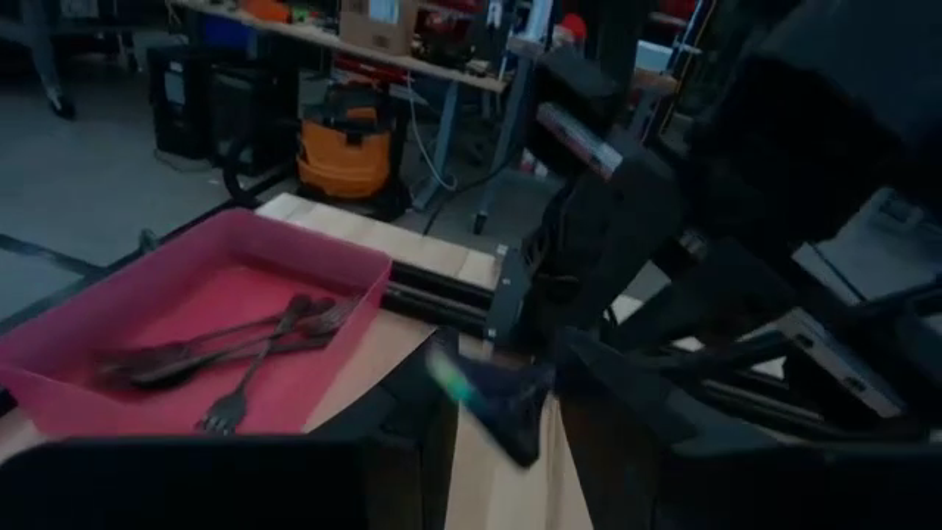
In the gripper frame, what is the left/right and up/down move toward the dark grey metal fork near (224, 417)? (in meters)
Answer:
left 0.201 meters, down 0.173 meters
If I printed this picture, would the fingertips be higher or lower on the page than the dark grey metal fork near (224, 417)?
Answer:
higher
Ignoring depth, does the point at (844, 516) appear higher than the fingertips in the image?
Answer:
no
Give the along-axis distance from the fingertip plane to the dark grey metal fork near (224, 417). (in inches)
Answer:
8.0 inches
